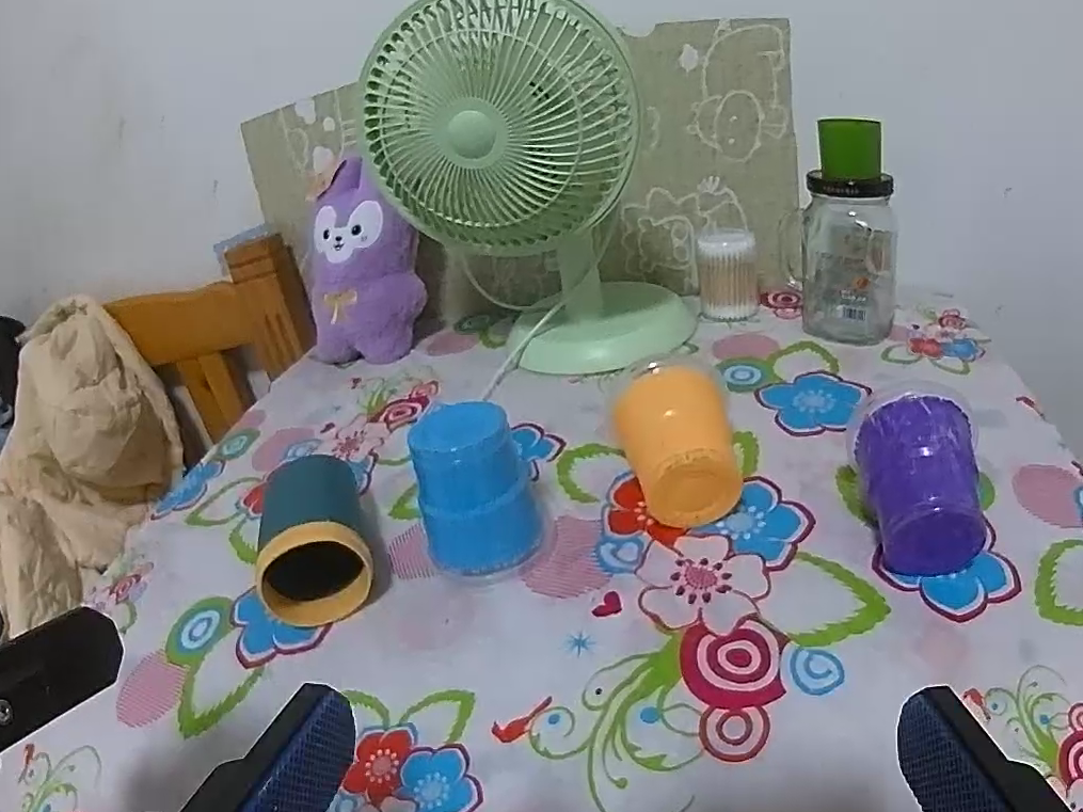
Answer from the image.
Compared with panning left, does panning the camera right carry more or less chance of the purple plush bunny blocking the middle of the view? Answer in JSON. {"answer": "less"}
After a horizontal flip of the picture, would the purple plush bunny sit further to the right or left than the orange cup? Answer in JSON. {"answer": "right"}
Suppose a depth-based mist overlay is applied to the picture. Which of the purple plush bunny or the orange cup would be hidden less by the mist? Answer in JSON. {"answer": "the orange cup"}
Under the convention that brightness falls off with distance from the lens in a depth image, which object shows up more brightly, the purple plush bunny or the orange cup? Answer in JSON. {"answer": "the orange cup"}
